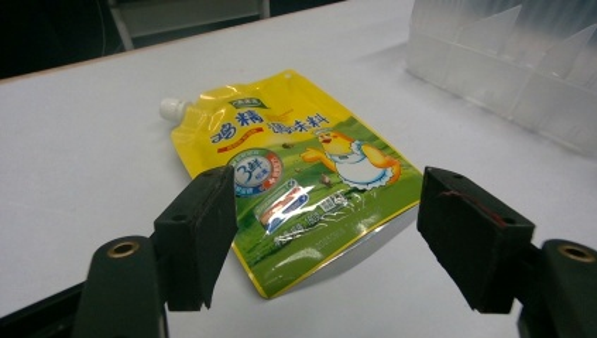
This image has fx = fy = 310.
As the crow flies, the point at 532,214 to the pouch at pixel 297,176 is 17 centimetres.
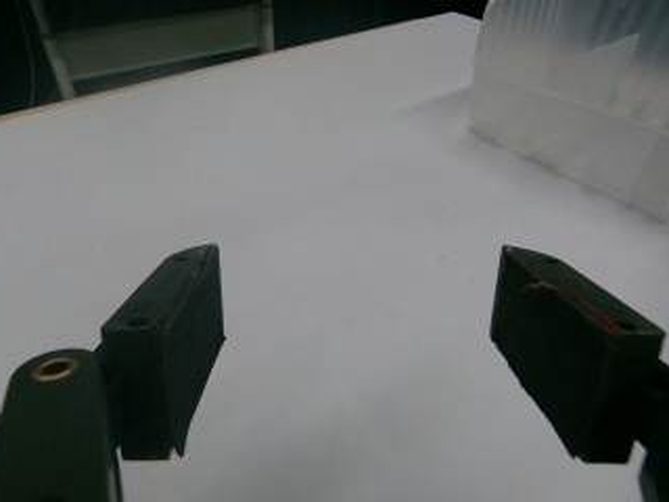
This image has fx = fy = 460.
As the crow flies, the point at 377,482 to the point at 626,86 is 26 centimetres.
